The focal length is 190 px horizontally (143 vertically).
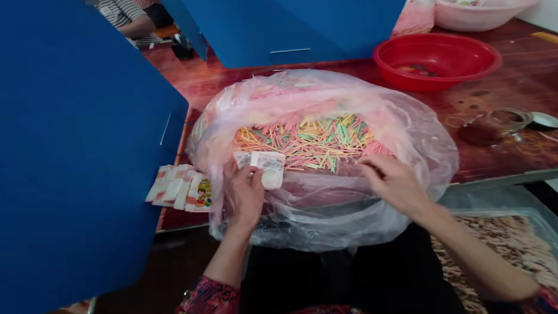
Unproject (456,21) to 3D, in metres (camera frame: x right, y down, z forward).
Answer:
(0.669, -0.675, 0.610)

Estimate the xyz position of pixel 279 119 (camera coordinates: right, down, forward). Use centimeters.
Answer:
(0.0, -12.6, 45.9)

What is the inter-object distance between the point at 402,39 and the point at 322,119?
1.472 feet

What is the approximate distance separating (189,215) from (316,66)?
761 millimetres

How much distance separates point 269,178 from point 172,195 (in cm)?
20.5

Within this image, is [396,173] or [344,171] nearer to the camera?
[396,173]

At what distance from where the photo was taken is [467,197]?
1.03 m

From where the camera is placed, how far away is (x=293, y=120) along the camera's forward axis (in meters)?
0.47

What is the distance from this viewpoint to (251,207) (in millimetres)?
343

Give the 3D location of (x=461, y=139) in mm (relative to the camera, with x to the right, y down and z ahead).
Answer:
(446, -56, 445)

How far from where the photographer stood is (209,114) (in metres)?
0.47

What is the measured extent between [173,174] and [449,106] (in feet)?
2.47

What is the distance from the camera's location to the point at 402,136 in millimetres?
405

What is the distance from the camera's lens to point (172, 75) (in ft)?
2.53

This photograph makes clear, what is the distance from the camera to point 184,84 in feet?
2.36

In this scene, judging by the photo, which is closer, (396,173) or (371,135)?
(396,173)

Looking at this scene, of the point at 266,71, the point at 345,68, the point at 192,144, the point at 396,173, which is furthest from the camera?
the point at 266,71

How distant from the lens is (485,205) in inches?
40.37

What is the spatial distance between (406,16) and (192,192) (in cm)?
94.4

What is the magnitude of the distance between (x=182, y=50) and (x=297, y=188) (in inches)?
37.00

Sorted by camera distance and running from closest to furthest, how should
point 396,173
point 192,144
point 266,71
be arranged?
point 396,173, point 192,144, point 266,71

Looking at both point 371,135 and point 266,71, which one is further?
point 266,71

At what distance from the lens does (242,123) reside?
43.9 cm
